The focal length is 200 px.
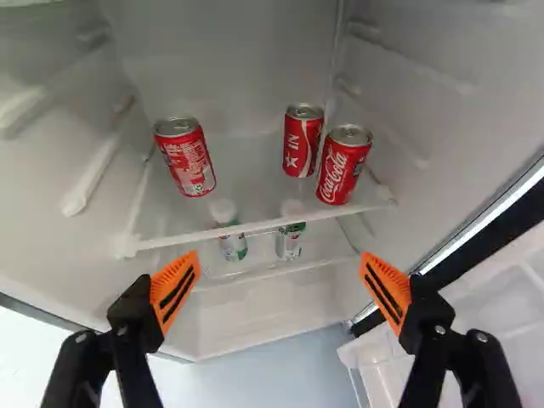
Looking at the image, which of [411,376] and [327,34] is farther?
[327,34]

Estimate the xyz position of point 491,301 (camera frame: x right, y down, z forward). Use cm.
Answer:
(16.6, 6.9, 15.5)

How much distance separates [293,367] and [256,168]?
48.9 cm

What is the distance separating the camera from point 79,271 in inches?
7.56

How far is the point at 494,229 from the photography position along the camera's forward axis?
0.204 meters

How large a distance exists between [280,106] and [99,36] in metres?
0.305

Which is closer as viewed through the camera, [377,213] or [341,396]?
[377,213]

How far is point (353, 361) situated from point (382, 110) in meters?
0.504

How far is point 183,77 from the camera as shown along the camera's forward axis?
358mm

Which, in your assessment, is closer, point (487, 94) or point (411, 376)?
point (411, 376)

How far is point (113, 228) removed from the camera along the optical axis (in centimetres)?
24.9

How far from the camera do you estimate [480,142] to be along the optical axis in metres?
0.194

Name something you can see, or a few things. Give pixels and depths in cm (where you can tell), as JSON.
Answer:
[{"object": "red can", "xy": [185, 160], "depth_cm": 25.9}, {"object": "shelf", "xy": [255, 226]}]

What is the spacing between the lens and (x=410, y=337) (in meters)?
0.114

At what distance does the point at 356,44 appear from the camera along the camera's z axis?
1.097 ft

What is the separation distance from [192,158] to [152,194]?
0.144 m

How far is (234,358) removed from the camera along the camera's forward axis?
19.46 inches

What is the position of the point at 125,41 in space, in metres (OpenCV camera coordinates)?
(-0.243, -0.268, 0.301)
